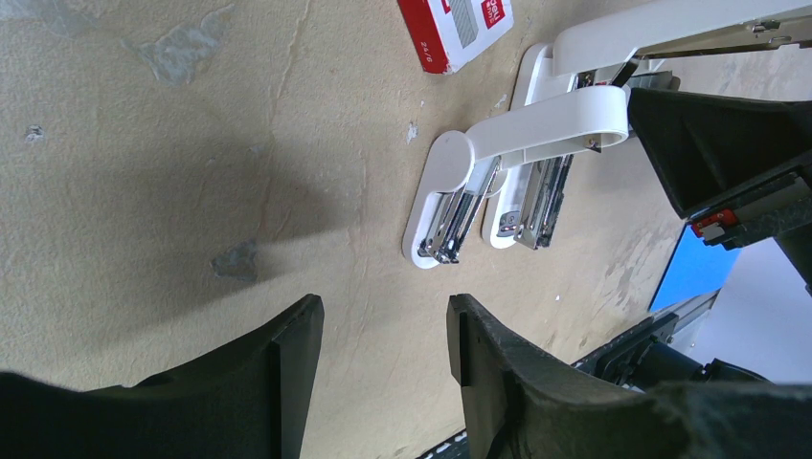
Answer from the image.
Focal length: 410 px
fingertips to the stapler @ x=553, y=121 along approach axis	4cm
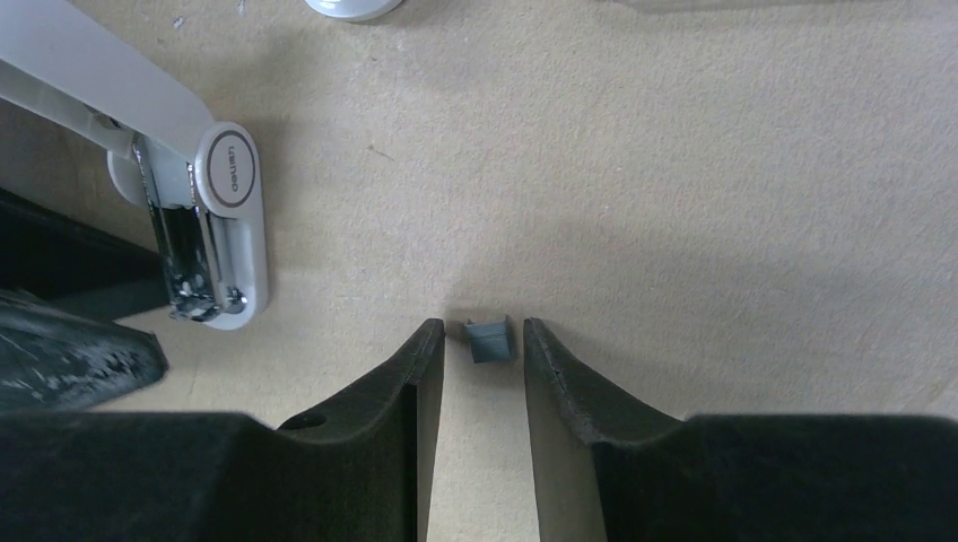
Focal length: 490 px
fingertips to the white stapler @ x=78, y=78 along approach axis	1cm
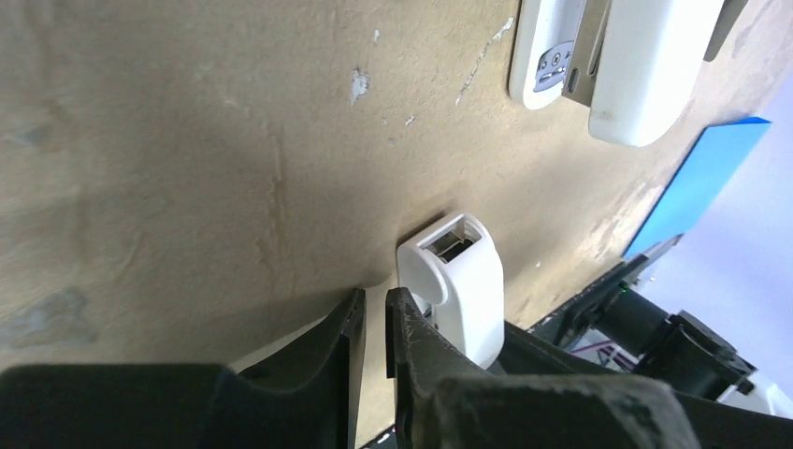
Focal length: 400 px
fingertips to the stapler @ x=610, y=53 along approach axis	2cm
